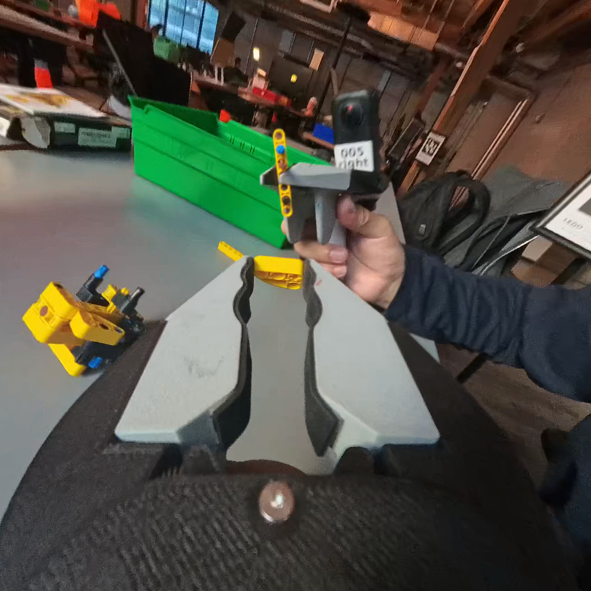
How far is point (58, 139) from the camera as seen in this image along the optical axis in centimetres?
40.6

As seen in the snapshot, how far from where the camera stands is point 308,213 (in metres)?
0.273

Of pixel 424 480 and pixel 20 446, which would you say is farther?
pixel 20 446

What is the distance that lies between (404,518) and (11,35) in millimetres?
2254

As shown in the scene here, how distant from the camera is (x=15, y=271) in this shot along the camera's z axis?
216mm

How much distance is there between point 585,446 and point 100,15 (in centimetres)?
556.1

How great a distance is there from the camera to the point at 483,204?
3.380ft

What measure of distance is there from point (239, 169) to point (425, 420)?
1.241 feet

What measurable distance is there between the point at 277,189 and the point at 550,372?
1.202ft

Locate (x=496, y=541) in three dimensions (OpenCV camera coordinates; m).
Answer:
(0.031, 0.038, 0.050)

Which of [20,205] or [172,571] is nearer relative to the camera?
[172,571]

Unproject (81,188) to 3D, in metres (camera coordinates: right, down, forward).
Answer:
(-0.262, -0.131, 0.354)

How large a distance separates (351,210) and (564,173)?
6.044m

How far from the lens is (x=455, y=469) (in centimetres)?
6.0

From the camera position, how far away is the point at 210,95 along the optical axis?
129.12 inches

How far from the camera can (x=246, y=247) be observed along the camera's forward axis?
1.270 feet

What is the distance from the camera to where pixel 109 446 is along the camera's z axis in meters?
0.060

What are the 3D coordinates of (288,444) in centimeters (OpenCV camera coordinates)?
(-0.5, 9.2, 18.9)

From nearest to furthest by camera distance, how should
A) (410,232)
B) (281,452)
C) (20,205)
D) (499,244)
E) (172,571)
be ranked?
(172,571), (281,452), (20,205), (499,244), (410,232)

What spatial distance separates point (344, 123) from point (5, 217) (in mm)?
330

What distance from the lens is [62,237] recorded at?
0.267 meters

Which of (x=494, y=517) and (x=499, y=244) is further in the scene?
(x=499, y=244)

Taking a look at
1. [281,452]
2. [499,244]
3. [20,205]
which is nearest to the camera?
[281,452]
